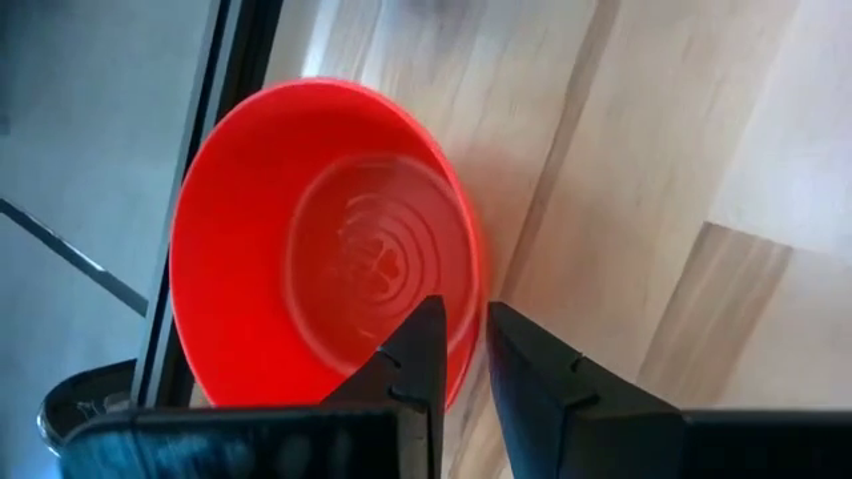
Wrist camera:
(1) Fingertips to the red mini bowl at pixel <324, 233>: how far?
Solution: approx. 89 mm
